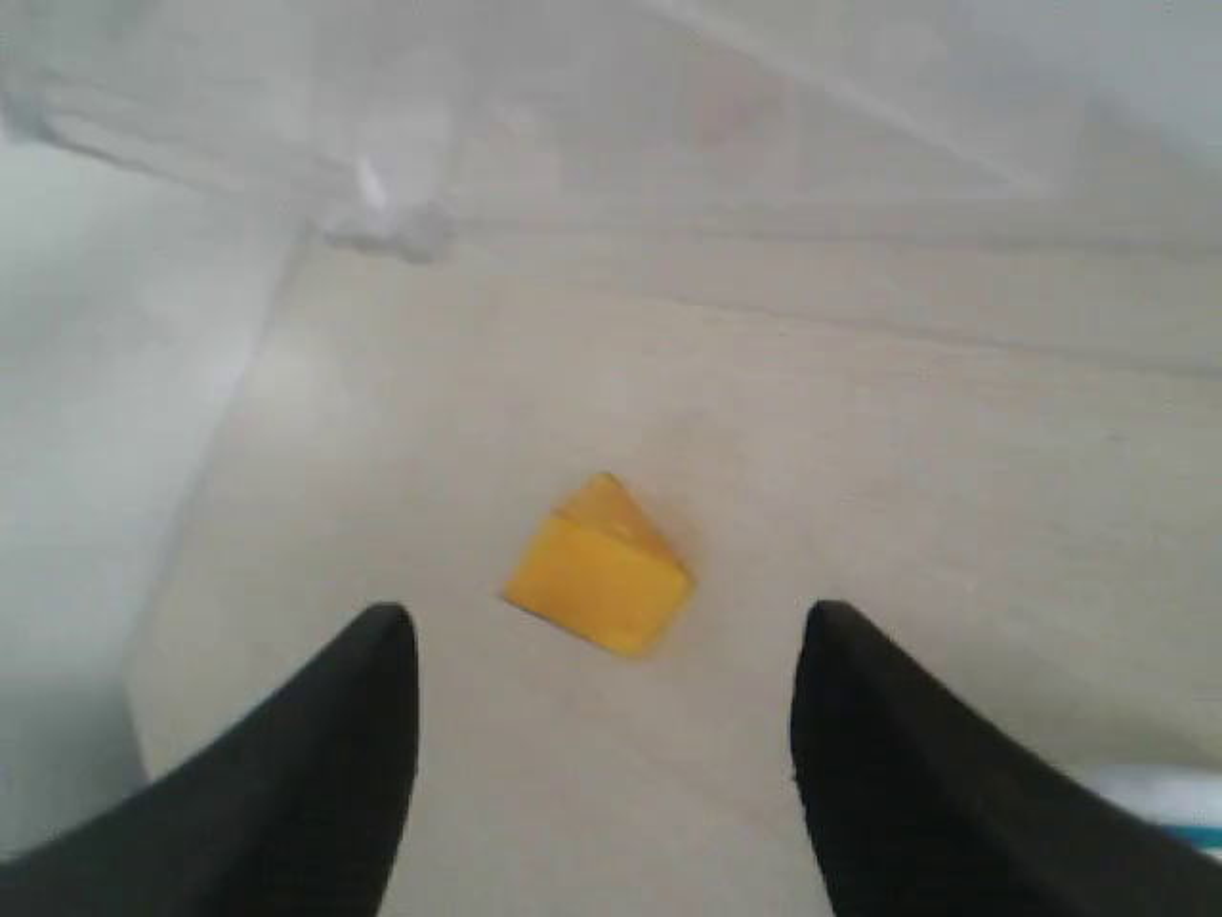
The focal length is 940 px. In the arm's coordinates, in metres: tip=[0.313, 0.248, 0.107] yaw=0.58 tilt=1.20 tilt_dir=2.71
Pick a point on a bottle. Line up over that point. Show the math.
Bottle: pixel (1169, 793)
Where the gripper would land: (1092, 787)
Gap right in the picture ≈ 0.014 m
Gap up in the picture ≈ -0.003 m
Picture right, in the arm's axes = (cos(yaw), sin(yaw)) = (cos(0.58), sin(0.58)) = (0.836, 0.548)
Picture up, in the arm's axes = (-sin(yaw), cos(yaw)) = (-0.548, 0.836)
Move = gap right × picture right + gap up × picture up = 0.014 × (0.836, 0.548) + (-0.003) × (-0.548, 0.836) = (0.013, 0.005) m
New position = tip + move = (0.313, 0.248) + (0.013, 0.005) = (0.326, 0.253) m
Distance to move = √(0.013² + 0.005²) = 0.014 m
Lined up to begin with (within 0.02 m)? 0.014 < 0.02, so yes
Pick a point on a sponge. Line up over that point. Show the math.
Sponge: pixel (598, 570)
Where the gripper would land: (1092, 787)
Gap right in the picture ≈ -0.115 m
Gap up in the picture ≈ 0.073 m
Picture right, in the arm's axes = (cos(yaw), sin(yaw)) = (cos(0.58), sin(0.58)) = (0.836, 0.548)
Picture up, in the arm's axes = (-sin(yaw), cos(yaw)) = (-0.548, 0.836)
Move = gap right × picture right + gap up × picture up = -0.115 × (0.836, 0.548) + 0.073 × (-0.548, 0.836) = (-0.136, -0.002) m
New position = tip + move = (0.313, 0.248) + (-0.136, -0.002) = (0.177, 0.246) m
Distance to move = √((-0.136)² + (-0.002)²) = 0.136 m
Lined up to begin with (within 0.02 m)? 0.136 ≥ 0.02, so no
